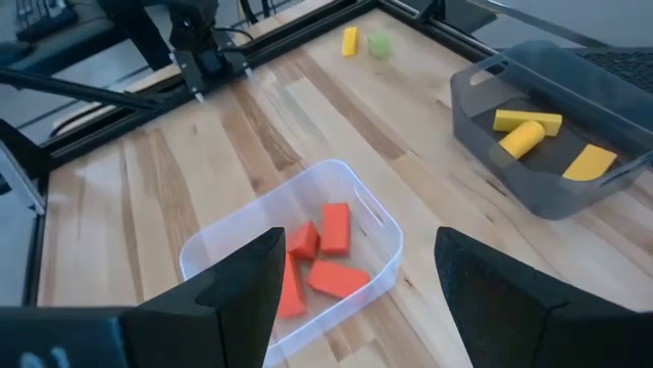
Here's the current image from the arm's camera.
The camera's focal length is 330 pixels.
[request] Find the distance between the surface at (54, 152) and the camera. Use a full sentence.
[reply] The z-distance from the camera to the surface at (54, 152) is 61.5 cm.
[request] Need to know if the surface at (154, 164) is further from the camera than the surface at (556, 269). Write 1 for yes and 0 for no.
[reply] 1
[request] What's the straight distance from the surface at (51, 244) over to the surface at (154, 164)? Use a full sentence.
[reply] The surface at (51, 244) and the surface at (154, 164) are 18.8 cm apart.
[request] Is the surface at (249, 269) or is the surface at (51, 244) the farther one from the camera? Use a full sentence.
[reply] When the surface at (249, 269) and the surface at (51, 244) are compared by camera distance, the farther is the surface at (51, 244).
